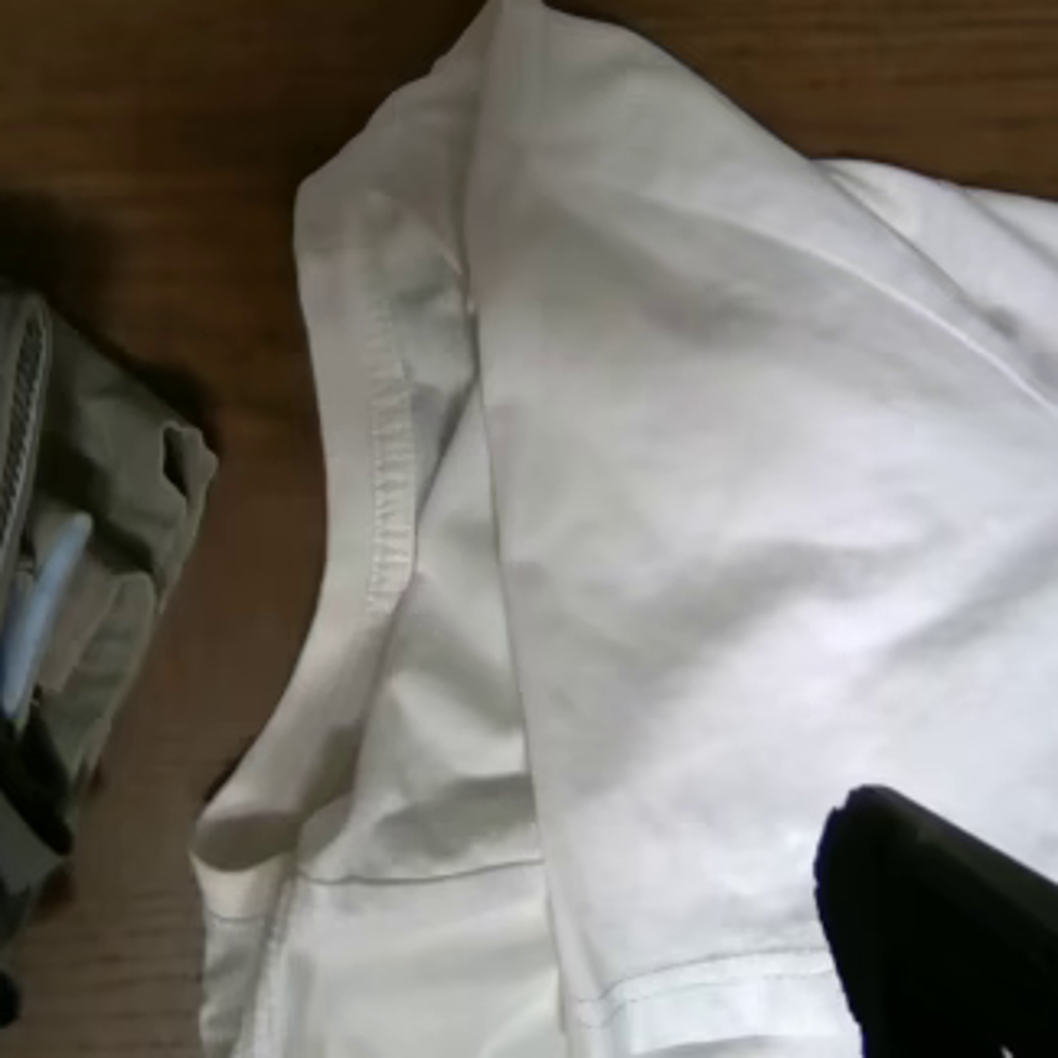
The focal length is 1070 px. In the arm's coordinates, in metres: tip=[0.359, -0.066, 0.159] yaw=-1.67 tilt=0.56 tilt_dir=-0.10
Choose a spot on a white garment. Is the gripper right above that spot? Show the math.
White garment: pixel (873, 475)
Where the gripper would land: (396, 677)
Gap right in the picture ≈ 0.113 m
Gap up in the picture ≈ 0.049 m
Picture right, in the arm's axes = (cos(yaw), sin(yaw)) = (cos(-1.67), sin(-1.67)) = (-0.099, -0.995)
Picture up, in the arm's axes = (-sin(yaw), cos(yaw)) = (0.995, -0.099)
Move = gap right × picture right + gap up × picture up = 0.113 × (-0.099, -0.995) + 0.049 × (0.995, -0.099) = (0.038, -0.117) m
Target = tip + move = (0.359, -0.066) + (0.038, -0.117) = (0.397, -0.183) m
Length of the move = √(0.038² + (-0.117)²) = 0.123 m
Lined up (within 0.02 m)? 0.123 ≥ 0.02, so no
